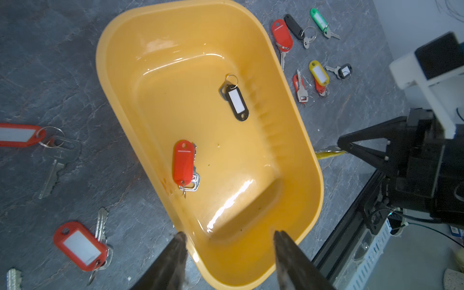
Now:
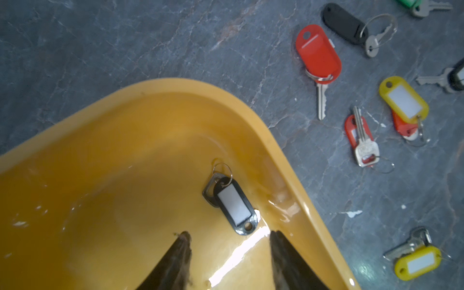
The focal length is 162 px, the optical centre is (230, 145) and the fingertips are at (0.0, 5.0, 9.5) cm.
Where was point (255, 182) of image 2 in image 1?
[251, 87]
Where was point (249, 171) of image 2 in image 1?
[248, 81]
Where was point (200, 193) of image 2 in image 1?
[218, 90]
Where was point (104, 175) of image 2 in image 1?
[163, 61]
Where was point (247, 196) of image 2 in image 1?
[244, 98]
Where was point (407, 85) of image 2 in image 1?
[321, 67]
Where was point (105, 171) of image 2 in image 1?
[165, 58]
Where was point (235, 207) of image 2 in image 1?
[237, 102]
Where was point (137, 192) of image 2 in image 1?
[180, 79]
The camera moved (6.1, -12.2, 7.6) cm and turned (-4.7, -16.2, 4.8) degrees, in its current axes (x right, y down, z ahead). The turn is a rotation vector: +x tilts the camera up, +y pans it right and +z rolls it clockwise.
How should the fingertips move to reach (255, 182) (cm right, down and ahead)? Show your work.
Match in image 1: (251, 87)
Lens distortion: small, but non-square pixels can throw off triangulation
Depth ≈ 13.0 cm
Right of the camera ≈ 2.0 cm
Down from the camera ≈ 2.7 cm
Offset = (right, down, depth) − fingertips = (2.0, 2.7, 13.0) − (0.0, 5.0, 9.5) = (2.0, -2.3, 3.5) cm
Between the fingers? no
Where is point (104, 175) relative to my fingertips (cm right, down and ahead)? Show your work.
Match in image 1: (163, 61)
Lens distortion: small, but non-square pixels can throw off triangulation
Depth ≈ 11.7 cm
Right of the camera ≈ -9.1 cm
Down from the camera ≈ 2.0 cm
Offset = (right, down, depth) − fingertips = (-9.1, 2.0, 11.7) − (0.0, 5.0, 9.5) = (-9.1, -3.0, 2.2) cm
Between the fingers? no
